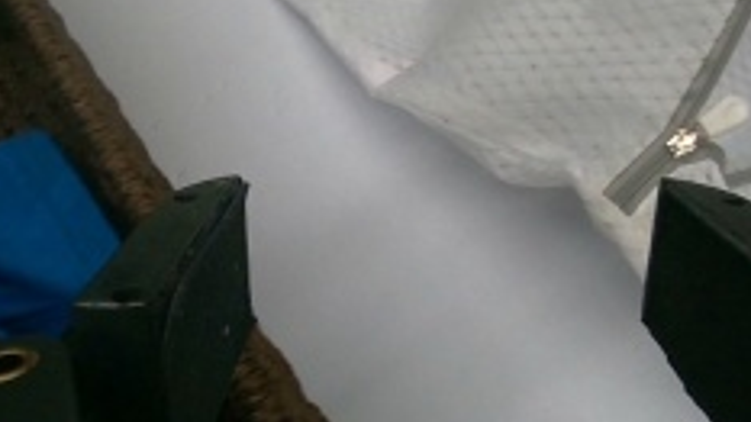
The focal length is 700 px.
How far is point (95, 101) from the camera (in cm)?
15.1
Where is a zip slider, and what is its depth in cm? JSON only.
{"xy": [723, 117], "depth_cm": 21.5}
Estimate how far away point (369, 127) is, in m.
0.29
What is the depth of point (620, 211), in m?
0.21
